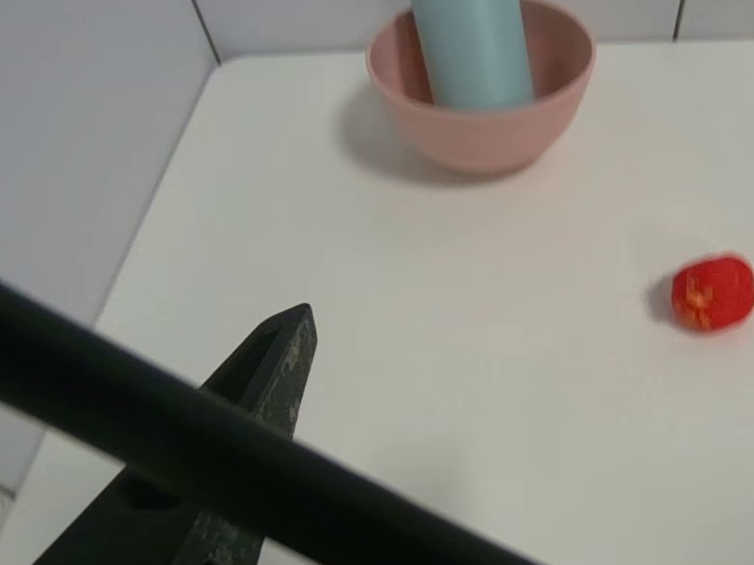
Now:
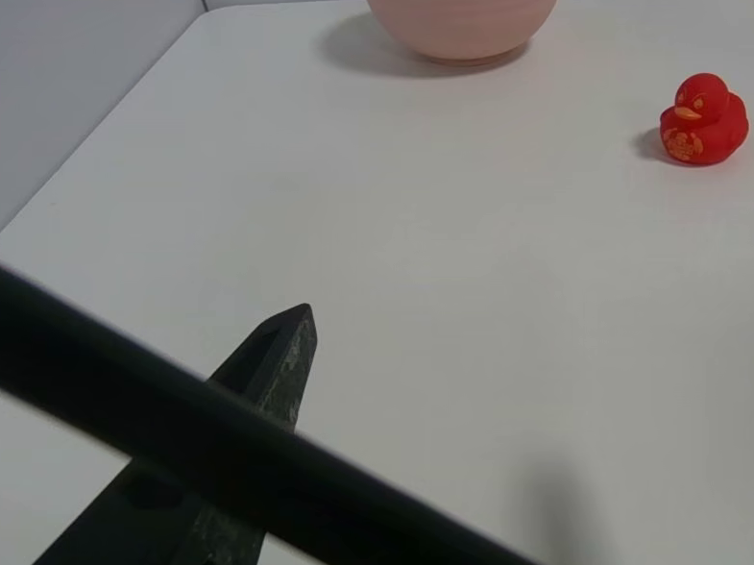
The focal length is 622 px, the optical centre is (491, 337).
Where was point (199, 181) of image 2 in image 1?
[234, 329]
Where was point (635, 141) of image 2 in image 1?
[646, 294]
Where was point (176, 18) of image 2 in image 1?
[189, 82]
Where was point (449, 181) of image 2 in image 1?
[469, 341]
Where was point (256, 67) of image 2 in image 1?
[274, 156]
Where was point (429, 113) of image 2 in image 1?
[448, 240]
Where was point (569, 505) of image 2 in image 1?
out of view
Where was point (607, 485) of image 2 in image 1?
out of view
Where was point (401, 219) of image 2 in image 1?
[427, 393]
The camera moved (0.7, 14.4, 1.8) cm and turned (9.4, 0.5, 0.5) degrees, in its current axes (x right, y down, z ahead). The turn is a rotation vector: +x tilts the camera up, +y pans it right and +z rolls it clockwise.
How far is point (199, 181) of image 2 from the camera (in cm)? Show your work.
Match in image 1: (234, 329)
Lens distortion: small
With the camera's turn undone = (234, 329) rotated by (-9.4, -0.5, -0.5) degrees = (225, 434)
Disparity in y = 434 - 181 = 253 px
Pixels from centre = 434 - 337 = 97 px
Depth = (focal length * move down - pixels from centre * move ahead) / disparity = (622 * 14.4 - 97 * 1.8) / 253 = (8956.8 - 174.6) / 253 = 8782.2 / 253 = 34.7 cm
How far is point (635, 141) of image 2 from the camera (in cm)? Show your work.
Match in image 1: (646, 294)
Lens distortion: small
With the camera's turn undone = (646, 294) rotated by (-9.4, -0.5, -0.5) degrees = (641, 395)
Disparity in y = 395 - 141 = 254 px
Pixels from centre = 395 - 337 = 58 px
Depth = (focal length * move down - pixels from centre * move ahead) / disparity = (622 * 14.4 - 58 * 1.8) / 254 = (8956.8 - 104.4) / 254 = 8852.4 / 254 = 34.9 cm
